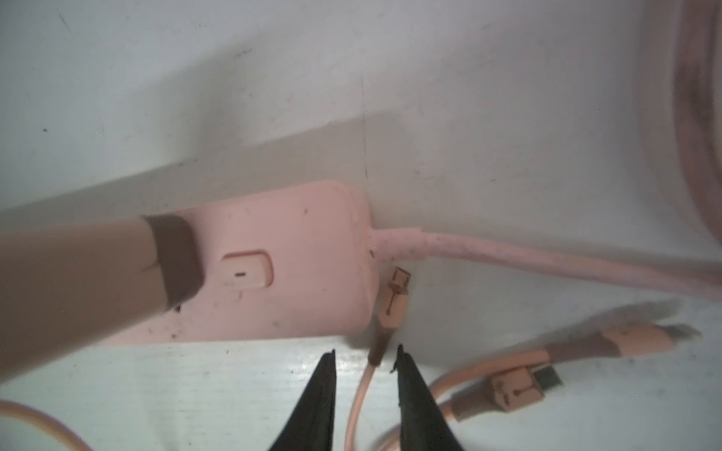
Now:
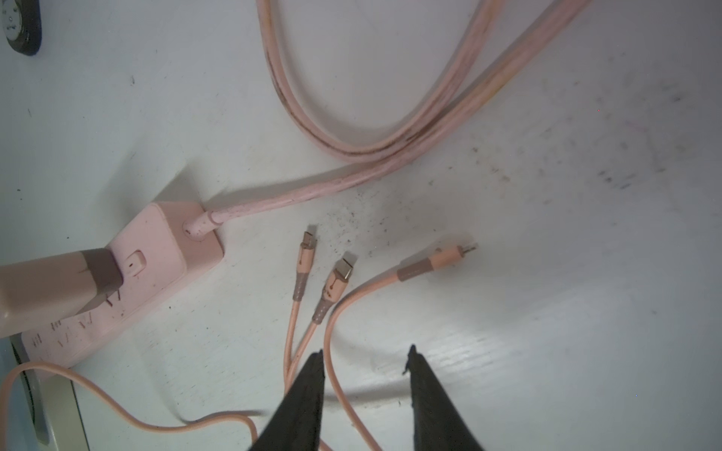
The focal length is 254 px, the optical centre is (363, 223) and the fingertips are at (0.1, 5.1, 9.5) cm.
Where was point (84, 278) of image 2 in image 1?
[152, 282]
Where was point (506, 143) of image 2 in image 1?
out of view
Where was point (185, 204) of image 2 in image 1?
[359, 194]
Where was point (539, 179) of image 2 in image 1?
out of view
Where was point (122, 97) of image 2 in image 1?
out of view
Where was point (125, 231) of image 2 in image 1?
[241, 206]
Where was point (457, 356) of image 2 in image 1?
out of view
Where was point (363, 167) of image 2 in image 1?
out of view
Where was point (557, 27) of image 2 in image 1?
out of view
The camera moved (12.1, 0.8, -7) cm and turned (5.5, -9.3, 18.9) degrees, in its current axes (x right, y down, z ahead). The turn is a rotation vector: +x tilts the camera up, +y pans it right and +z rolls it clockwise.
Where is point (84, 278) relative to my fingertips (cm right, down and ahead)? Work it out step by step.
Match in image 1: (152, 282)
Lens distortion: small
Corrected for the turn = (152, 282) rotated by (-5.5, 9.3, -18.9) degrees = (238, 356)
Disparity in x = 238 − 84 = 154 px
Pixels from centre = 238 − 363 = -125 px
Depth = (focal length × move right − pixels from centre × move ahead) / disparity = (254 × 12.1 − (-125) × (-7)) / 154 = (3073.4 − 875) / 154 = 2198.4 / 154 = 14.3 cm
Right of the camera ≈ -15.8 cm
Down from the camera ≈ 2.9 cm
From the fingertips = (right, down, depth) − fingertips = (-15.8, 2.9, 14.3) − (0.1, 5.1, 9.5) = (-15.9, -2.2, 4.8) cm
Would closing now pinch that exact spot? no
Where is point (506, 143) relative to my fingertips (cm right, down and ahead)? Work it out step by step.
Match in image 1: out of view, so can't triangulate
Depth ≈ 10.6 cm
Right of the camera ≈ 6.0 cm
Down from the camera ≈ -3.1 cm
From the fingertips = (right, down, depth) − fingertips = (6.0, -3.1, 10.6) − (0.1, 5.1, 9.5) = (5.9, -8.2, 1.1) cm
Would closing now pinch that exact spot? no
